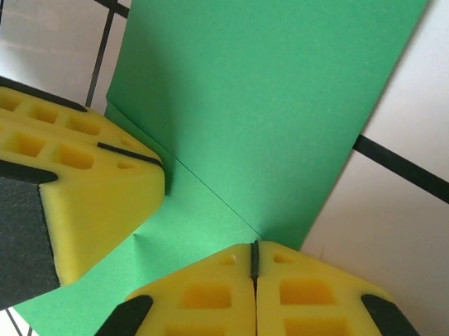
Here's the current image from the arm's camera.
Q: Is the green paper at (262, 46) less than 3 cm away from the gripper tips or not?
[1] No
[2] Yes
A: [1] No
